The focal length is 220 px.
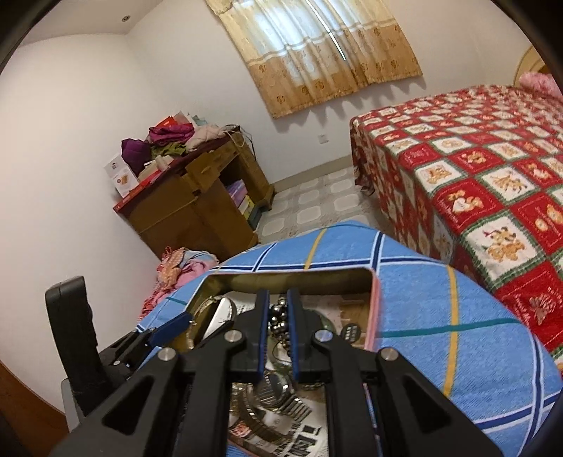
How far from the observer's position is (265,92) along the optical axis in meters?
1.549

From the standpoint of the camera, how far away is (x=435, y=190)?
0.862ft

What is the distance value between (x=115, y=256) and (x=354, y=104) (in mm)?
2163

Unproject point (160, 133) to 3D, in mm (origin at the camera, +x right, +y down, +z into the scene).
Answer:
(-780, -733, 1201)

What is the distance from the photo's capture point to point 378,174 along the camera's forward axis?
74.0 cm

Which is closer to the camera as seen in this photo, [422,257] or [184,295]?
[422,257]

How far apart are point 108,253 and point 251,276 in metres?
1.225

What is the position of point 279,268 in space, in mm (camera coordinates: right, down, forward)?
(6, 35, 263)

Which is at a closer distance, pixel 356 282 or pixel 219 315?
pixel 356 282

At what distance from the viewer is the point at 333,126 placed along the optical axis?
5.596 feet

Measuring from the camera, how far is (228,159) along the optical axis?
1.491 metres

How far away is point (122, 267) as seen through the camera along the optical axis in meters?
1.062

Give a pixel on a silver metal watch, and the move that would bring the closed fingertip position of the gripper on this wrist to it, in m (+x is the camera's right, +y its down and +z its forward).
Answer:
[282, 397], offset (0.004, 0.082, 0.002)

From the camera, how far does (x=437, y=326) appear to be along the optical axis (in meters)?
0.118

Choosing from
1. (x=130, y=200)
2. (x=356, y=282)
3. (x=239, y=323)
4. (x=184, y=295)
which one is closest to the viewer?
(x=239, y=323)

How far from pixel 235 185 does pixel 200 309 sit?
142.9 centimetres

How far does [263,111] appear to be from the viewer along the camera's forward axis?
5.594ft

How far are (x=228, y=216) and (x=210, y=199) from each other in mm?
175
